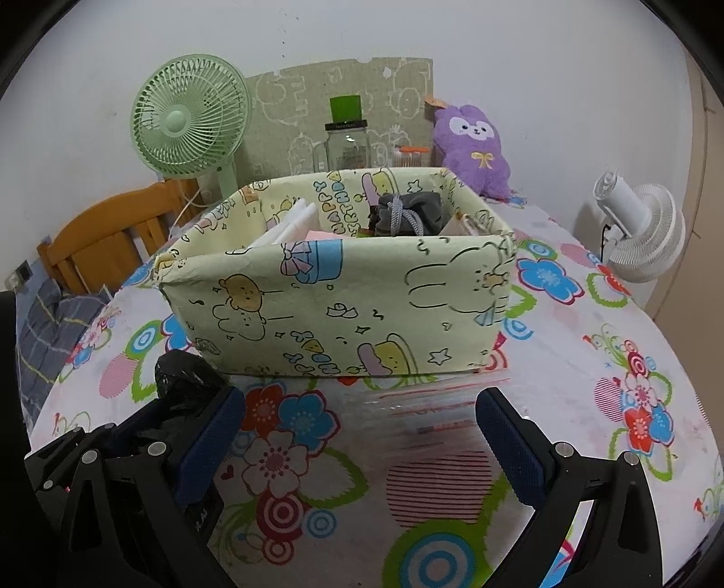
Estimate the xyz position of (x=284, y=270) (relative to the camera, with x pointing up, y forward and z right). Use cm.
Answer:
(1.7, 11.9, -3.3)

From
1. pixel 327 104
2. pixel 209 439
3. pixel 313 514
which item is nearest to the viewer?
pixel 209 439

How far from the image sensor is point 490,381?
16.5 cm

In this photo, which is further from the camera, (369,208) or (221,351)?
(369,208)

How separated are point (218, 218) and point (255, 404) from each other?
14.0 centimetres

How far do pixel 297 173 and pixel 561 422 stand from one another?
619 millimetres

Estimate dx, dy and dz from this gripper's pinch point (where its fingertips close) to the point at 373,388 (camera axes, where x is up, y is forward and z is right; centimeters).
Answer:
(-1.3, 4.2, 0.8)

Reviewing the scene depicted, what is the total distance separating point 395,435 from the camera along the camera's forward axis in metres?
0.146

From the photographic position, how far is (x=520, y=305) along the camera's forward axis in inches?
8.49

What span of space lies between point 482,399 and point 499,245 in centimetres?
6.6

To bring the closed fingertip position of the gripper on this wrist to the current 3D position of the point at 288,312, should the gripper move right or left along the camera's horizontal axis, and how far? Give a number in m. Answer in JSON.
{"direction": "left", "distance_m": 0.037}

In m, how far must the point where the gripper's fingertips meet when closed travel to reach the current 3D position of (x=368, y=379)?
0.048

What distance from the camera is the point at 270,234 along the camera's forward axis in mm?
189

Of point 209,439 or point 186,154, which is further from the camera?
point 186,154

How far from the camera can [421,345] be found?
15.0 centimetres

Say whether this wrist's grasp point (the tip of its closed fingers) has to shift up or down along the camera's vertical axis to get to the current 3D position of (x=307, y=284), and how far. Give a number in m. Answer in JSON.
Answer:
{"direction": "up", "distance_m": 0.048}

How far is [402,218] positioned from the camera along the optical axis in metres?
0.203

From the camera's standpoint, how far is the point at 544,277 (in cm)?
24.3

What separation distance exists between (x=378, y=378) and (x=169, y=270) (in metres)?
0.140

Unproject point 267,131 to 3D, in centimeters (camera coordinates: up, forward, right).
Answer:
(38.2, 48.5, -19.7)

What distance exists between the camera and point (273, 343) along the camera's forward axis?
0.151 meters

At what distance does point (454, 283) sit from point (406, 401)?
3.14 inches

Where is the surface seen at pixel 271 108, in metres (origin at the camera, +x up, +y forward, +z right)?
(0.422, 0.452, -0.186)

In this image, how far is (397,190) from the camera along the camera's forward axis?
0.758ft

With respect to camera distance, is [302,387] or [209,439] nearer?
[209,439]

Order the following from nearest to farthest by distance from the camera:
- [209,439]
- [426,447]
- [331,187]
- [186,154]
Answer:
[209,439], [426,447], [331,187], [186,154]

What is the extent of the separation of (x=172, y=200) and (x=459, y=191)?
64.6 centimetres
